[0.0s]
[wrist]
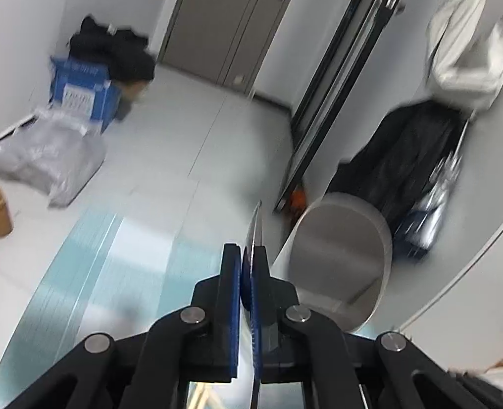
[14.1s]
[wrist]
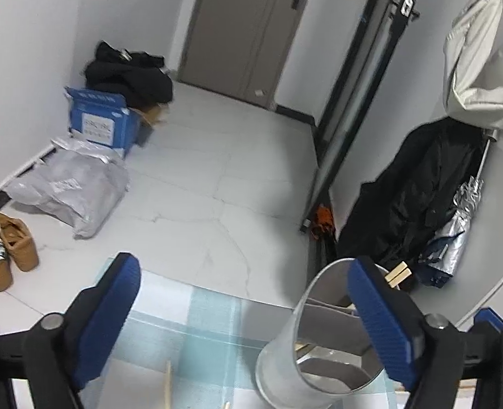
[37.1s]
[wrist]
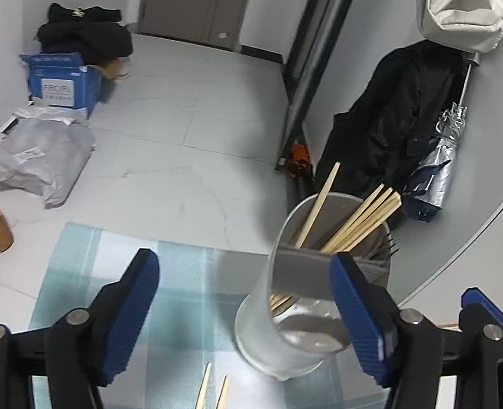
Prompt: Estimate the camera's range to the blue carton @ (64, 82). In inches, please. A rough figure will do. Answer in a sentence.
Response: The blue carton @ (64, 82) is at a depth of 39 inches.

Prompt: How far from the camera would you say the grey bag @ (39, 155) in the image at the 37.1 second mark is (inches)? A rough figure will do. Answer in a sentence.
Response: The camera sees the grey bag @ (39, 155) in the image at the 37.1 second mark at a depth of 30 inches.

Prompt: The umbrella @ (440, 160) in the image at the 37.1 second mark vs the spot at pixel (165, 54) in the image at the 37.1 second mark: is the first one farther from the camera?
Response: No

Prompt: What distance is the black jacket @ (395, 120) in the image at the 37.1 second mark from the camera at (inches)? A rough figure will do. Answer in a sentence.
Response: The camera sees the black jacket @ (395, 120) in the image at the 37.1 second mark at a depth of 19 inches.

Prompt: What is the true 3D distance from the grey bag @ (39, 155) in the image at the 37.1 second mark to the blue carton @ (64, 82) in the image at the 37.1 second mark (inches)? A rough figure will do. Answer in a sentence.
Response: The vector from the grey bag @ (39, 155) in the image at the 37.1 second mark to the blue carton @ (64, 82) in the image at the 37.1 second mark has a length of 17 inches.

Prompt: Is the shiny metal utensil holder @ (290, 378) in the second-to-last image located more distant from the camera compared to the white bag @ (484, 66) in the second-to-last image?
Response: No

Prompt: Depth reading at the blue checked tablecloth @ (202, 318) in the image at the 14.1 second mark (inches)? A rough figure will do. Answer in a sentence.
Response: From where the picture was taken, the blue checked tablecloth @ (202, 318) in the image at the 14.1 second mark is about 15 inches away.

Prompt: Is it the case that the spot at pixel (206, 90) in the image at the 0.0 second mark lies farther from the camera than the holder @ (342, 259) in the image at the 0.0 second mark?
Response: Yes

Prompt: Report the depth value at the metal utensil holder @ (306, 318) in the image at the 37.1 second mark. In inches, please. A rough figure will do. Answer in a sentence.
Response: The camera sees the metal utensil holder @ (306, 318) in the image at the 37.1 second mark at a depth of 9 inches.

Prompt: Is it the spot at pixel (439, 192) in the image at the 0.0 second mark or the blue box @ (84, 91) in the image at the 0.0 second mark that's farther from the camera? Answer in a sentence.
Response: Of the spot at pixel (439, 192) in the image at the 0.0 second mark and the blue box @ (84, 91) in the image at the 0.0 second mark, the one sitting further away is the blue box @ (84, 91) in the image at the 0.0 second mark.

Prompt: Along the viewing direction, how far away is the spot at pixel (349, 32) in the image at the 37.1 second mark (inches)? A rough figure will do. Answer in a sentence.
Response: Looking through the camera, the spot at pixel (349, 32) in the image at the 37.1 second mark is about 39 inches away.

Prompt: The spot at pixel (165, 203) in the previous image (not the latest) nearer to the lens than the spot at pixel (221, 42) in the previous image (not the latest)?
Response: Yes

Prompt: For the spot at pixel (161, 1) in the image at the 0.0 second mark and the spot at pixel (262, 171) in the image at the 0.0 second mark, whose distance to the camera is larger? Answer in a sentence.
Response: Of the two, the spot at pixel (161, 1) in the image at the 0.0 second mark and the spot at pixel (262, 171) in the image at the 0.0 second mark, the farther is the spot at pixel (161, 1) in the image at the 0.0 second mark.

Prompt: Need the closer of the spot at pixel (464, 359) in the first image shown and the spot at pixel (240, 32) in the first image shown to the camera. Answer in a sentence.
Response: Of the spot at pixel (464, 359) in the first image shown and the spot at pixel (240, 32) in the first image shown, the camera is closer to the spot at pixel (464, 359) in the first image shown.

